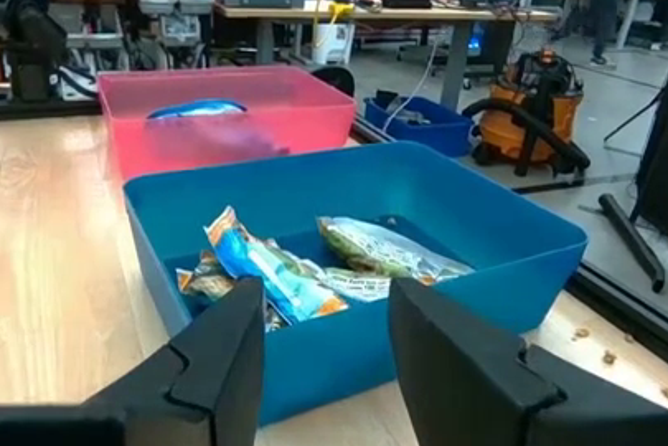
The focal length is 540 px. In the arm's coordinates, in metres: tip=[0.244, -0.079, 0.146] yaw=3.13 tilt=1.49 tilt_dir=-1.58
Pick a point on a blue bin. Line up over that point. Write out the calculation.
Blue bin: at (470, 243)
Going straight down, the gripper lands: below the image
Error right in the image ≈ 0.137 m
Error up in the image ≈ 0.254 m
Image right, in the arm's axes = (cos(yaw), sin(yaw)) = (cos(3.13), sin(3.13)) = (-1.000, 0.012)
Image up, in the arm's axes = (-sin(yaw), cos(yaw)) = (-0.012, -1.000)
Move = error right · image right + error up · image up = 0.137 · (-1.000, 0.012) + 0.254 · (-0.012, -1.000) = (-0.140, -0.252) m
Goal = tip + move = (0.244, -0.079) + (-0.140, -0.252) = (0.104, -0.331) m
Distance to move = √((-0.140)² + (-0.252)²) = 0.288 m
Lined up before moving (within 0.02 m)? 0.288 ≥ 0.02, so no
